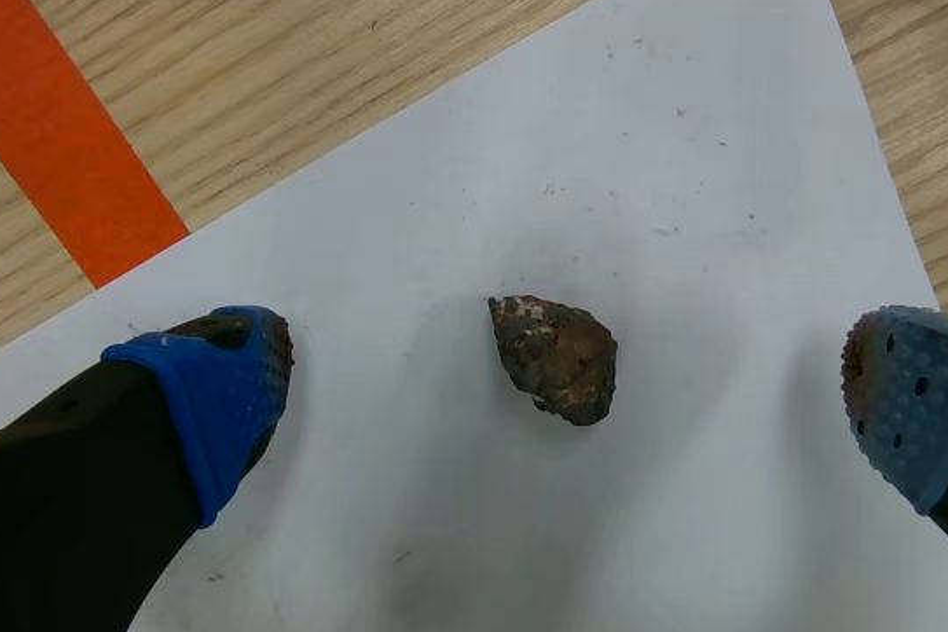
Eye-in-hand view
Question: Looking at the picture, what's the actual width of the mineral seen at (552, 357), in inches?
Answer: 0.8 inches.

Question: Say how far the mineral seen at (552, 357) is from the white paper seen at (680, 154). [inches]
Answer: 1.9 inches.

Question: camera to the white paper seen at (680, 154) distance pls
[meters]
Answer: 0.125 meters.

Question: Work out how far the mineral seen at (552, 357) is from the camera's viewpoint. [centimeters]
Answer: 10.8 centimeters.

